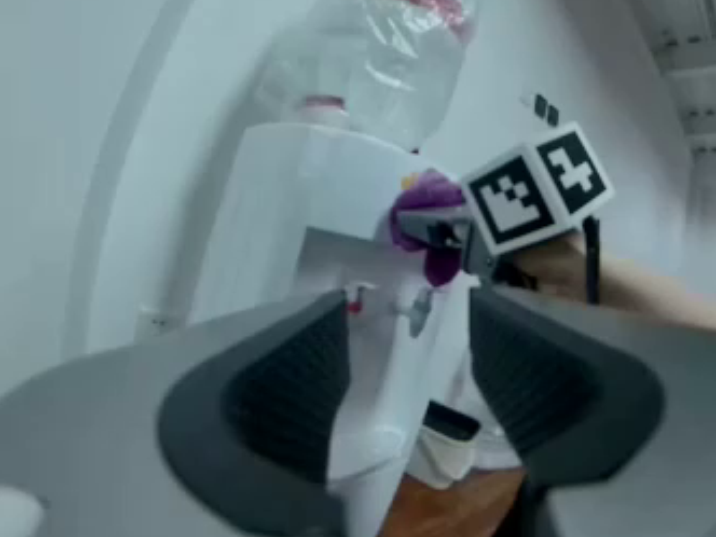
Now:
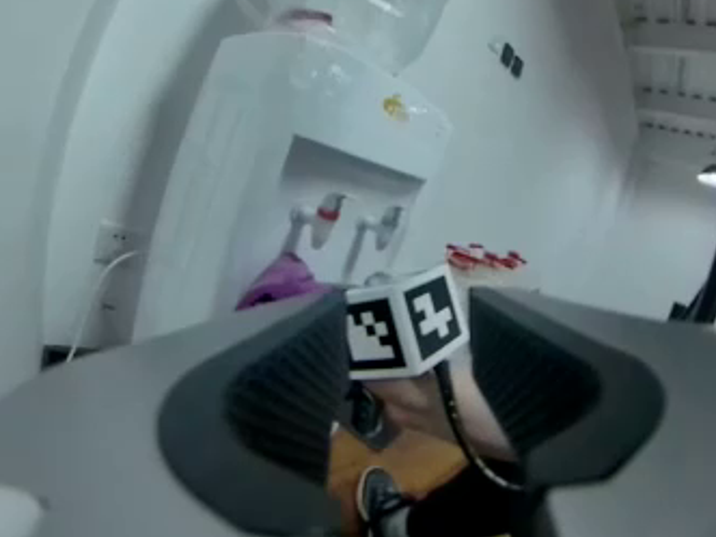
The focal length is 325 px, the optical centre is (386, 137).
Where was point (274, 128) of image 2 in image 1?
[286, 222]
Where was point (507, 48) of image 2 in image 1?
[540, 99]
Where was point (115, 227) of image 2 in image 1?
[154, 313]
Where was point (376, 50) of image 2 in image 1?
[392, 128]
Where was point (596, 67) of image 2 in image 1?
[635, 102]
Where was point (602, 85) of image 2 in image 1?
[645, 118]
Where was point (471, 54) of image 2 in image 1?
[502, 111]
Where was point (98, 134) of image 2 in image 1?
[135, 224]
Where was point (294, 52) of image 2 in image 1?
[302, 144]
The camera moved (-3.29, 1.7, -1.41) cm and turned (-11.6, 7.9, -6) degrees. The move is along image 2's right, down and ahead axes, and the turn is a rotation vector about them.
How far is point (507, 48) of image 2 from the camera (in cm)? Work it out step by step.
In image 1: (540, 99)
Lens distortion: too large to triangulate
Depth ≈ 140.8 cm
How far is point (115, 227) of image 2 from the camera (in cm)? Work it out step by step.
In image 1: (154, 313)
Lens distortion: too large to triangulate
Depth ≈ 55.5 cm
